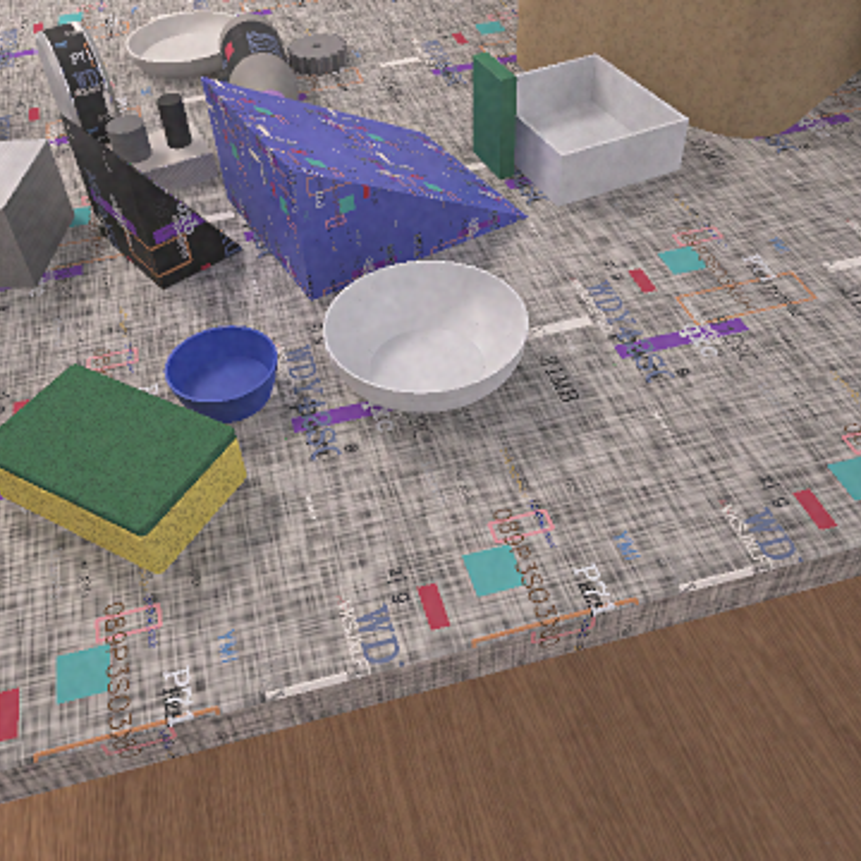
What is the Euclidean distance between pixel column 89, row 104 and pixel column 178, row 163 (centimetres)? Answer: around 8.2 centimetres
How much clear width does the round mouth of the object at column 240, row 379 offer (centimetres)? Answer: around 5.7 centimetres
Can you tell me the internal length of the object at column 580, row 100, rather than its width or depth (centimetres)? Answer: around 10.9 centimetres
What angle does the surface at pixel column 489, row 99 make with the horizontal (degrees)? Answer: around 90°
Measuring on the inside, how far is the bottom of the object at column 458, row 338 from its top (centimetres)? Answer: around 3.1 centimetres
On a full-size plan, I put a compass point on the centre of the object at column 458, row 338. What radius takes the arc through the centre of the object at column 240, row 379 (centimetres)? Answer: around 11.0 centimetres
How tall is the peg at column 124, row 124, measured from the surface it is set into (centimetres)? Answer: around 2.4 centimetres
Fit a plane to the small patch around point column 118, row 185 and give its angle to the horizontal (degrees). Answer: around 89°
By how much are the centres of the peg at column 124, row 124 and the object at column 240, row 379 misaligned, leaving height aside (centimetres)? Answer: around 25.0 centimetres
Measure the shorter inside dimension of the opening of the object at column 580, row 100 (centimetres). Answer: around 9.0 centimetres
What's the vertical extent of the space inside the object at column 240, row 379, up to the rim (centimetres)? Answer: around 1.7 centimetres
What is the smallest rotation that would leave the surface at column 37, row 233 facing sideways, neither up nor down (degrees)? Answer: around 0°
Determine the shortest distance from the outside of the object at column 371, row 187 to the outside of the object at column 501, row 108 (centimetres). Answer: around 0.9 centimetres
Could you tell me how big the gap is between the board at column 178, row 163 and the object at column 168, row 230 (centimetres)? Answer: around 1.6 centimetres
